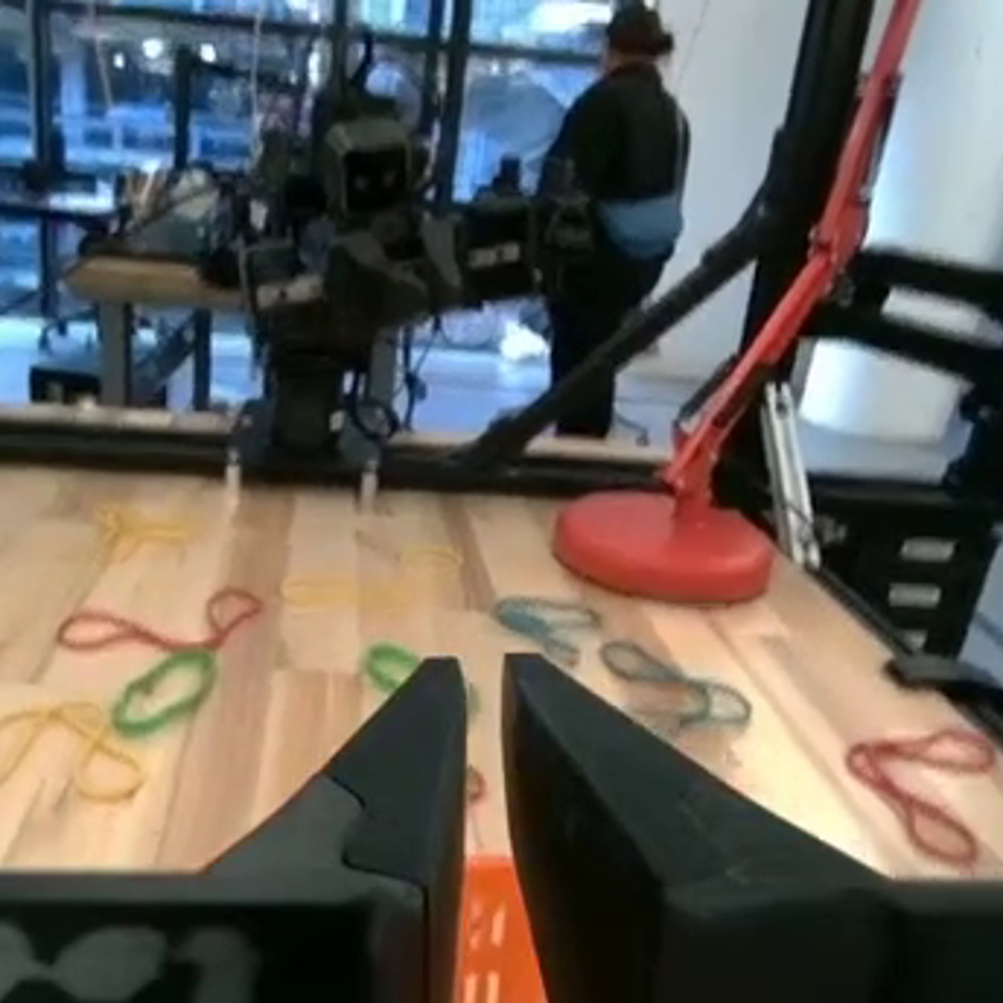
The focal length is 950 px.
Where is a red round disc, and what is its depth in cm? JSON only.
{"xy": [669, 555], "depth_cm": 61.9}
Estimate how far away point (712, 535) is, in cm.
66.1
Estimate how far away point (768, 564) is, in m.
0.633
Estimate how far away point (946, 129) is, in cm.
393.3
